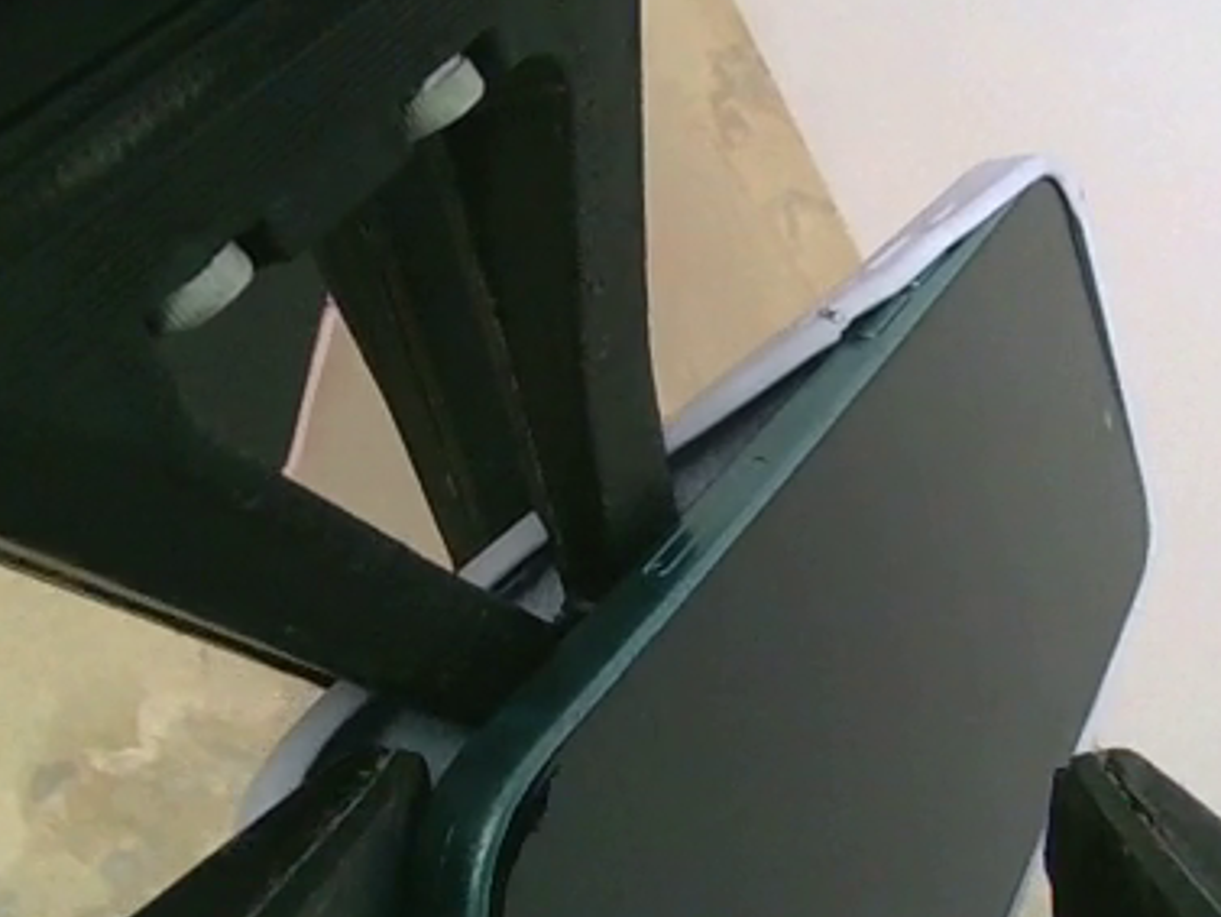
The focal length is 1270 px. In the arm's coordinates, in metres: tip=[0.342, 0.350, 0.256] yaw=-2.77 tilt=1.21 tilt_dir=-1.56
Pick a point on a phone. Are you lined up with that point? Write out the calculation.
Phone: at (720, 866)
Spot straight below the gripper: (673, 843)
Offset right in the image ≈ 0.006 m
Offset up in the image ≈ 0.000 m
Image right, in the arm's axes = (cos(yaw), sin(yaw)) = (cos(-2.77), sin(-2.77)) = (-0.932, -0.363)
Image up, in the arm's axes = (-sin(yaw), cos(yaw)) = (0.363, -0.932)
Move = offset right * image right + offset up * image up = 0.006 * (-0.932, -0.363) + 0.000 * (0.363, -0.932) = (-0.006, -0.002) m
Goal = tip + move = (0.342, 0.350) + (-0.006, -0.002) = (0.336, 0.348) m
Length of the move = sqrt((-0.006)^2 + (-0.002)^2) = 0.006 m
Lined up (within 0.02 m)? 0.006 < 0.02, so yes
